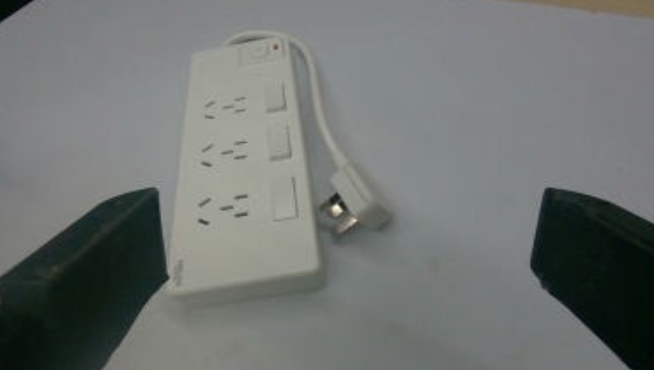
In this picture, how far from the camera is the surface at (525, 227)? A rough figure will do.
around 23 cm
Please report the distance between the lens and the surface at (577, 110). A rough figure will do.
around 28 cm
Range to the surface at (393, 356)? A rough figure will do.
around 20 cm
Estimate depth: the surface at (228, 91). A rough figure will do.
around 29 cm
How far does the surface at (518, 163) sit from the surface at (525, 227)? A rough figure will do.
around 5 cm
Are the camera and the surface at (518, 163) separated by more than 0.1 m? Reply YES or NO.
YES
